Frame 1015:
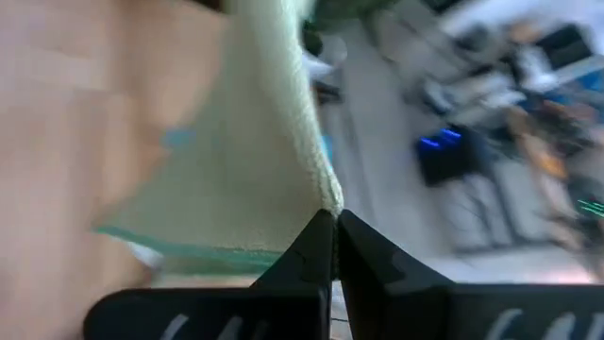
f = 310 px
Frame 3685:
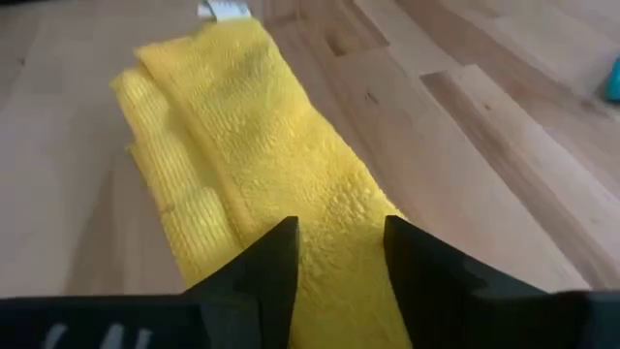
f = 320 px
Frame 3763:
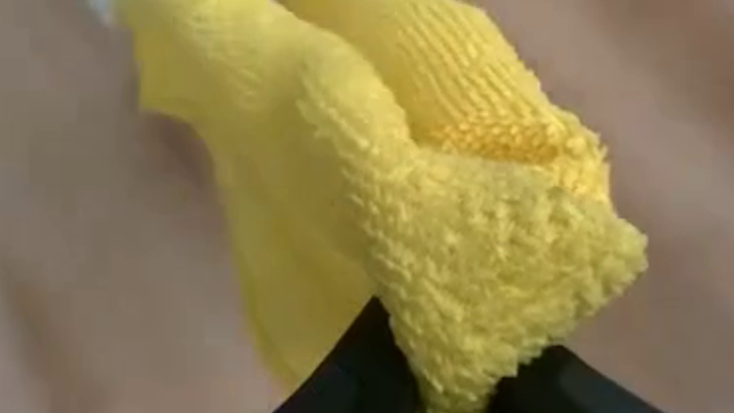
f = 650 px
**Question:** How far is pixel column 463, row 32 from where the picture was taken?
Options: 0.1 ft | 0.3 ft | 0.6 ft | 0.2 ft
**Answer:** 0.3 ft

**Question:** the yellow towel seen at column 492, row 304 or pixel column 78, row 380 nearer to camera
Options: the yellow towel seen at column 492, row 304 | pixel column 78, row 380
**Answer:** the yellow towel seen at column 492, row 304

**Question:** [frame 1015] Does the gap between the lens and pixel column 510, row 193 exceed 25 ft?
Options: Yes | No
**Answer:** No

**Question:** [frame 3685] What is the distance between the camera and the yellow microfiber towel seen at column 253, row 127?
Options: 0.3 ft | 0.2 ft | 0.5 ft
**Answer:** 0.5 ft

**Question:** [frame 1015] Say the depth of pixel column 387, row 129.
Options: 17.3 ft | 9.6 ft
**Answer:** 9.6 ft

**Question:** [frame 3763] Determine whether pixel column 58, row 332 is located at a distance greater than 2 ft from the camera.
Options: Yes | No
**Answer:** No

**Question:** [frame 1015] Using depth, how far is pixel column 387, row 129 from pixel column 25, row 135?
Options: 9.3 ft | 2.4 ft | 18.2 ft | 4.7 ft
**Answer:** 9.3 ft

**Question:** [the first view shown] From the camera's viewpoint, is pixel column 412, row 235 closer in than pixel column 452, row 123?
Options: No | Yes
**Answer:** Yes

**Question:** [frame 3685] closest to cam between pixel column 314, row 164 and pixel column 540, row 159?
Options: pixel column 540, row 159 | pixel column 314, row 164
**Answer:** pixel column 314, row 164

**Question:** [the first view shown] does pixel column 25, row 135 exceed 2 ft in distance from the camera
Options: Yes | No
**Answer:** No

